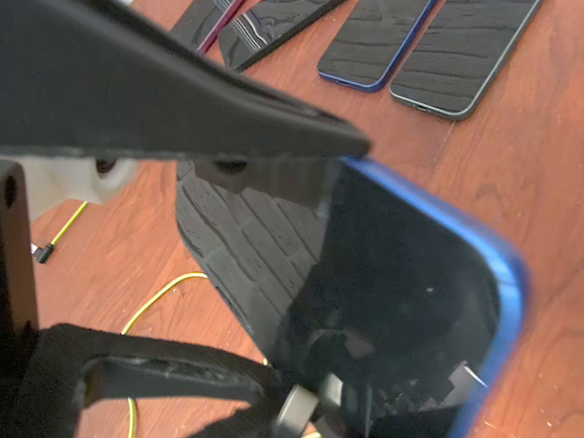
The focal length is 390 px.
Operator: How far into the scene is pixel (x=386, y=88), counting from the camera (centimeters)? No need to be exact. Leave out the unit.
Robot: 31
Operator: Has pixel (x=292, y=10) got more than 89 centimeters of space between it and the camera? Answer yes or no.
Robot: no
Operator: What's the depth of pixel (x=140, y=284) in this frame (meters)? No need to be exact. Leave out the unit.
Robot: 0.35
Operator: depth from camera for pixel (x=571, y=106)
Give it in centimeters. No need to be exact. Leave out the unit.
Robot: 23
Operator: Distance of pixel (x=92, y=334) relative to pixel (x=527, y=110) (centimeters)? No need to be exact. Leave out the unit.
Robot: 27
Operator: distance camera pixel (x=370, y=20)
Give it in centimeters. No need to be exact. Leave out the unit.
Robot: 35
